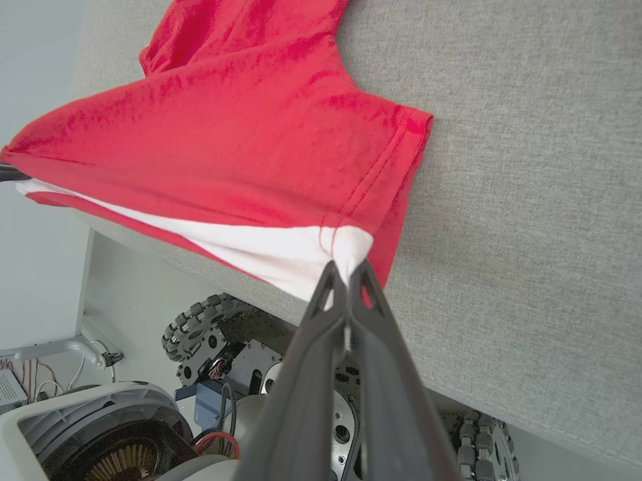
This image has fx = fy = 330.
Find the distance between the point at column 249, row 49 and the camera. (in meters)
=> About 0.247 m
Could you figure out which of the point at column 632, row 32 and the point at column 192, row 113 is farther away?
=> The point at column 192, row 113
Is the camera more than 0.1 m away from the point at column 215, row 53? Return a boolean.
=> True
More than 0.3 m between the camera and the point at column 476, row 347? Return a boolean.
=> False
